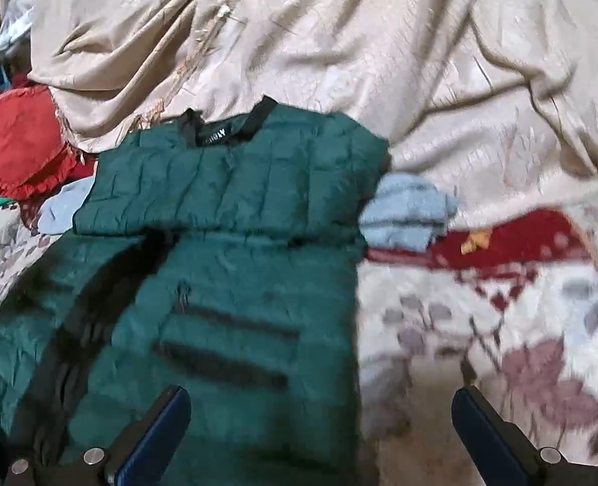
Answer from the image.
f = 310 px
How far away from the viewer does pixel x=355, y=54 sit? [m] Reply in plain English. About 0.44 m from the camera.
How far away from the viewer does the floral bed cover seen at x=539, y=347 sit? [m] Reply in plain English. About 0.23 m from the camera.
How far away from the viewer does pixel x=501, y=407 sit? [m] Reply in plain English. About 0.20 m from the camera.
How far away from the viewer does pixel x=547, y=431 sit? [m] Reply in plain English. About 0.16 m from the camera.
